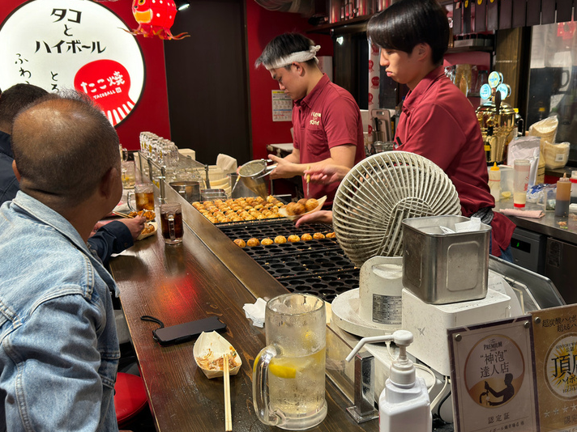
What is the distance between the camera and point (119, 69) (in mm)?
6852

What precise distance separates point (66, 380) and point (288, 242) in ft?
4.89

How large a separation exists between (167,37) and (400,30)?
11.6 feet

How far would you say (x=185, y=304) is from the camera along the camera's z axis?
1.69m

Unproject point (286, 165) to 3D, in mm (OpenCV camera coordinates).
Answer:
(-8, -294, 3171)

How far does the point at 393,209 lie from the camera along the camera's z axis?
4.42ft

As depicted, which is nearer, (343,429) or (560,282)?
(343,429)

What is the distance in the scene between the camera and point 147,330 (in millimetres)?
1524

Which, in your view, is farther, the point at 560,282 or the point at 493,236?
the point at 560,282

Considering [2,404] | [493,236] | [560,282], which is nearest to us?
[2,404]

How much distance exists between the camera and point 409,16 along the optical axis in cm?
208

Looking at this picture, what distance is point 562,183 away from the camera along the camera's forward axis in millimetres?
3075

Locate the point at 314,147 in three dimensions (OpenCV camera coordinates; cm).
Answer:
(17, -44, 351)

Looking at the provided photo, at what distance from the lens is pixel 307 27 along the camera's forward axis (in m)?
7.33

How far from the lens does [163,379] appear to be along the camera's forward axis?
1247 mm

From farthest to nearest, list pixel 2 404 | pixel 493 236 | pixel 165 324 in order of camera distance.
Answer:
1. pixel 493 236
2. pixel 165 324
3. pixel 2 404

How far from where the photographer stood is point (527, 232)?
312 cm

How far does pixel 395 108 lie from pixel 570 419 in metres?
4.97

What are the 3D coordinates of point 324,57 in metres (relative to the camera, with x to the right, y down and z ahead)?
(0.50, -2.16, 7.37)

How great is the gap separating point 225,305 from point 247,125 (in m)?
6.03

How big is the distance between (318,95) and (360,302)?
7.66 feet

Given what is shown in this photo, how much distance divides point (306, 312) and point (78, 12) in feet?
21.9

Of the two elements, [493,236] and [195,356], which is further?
[493,236]
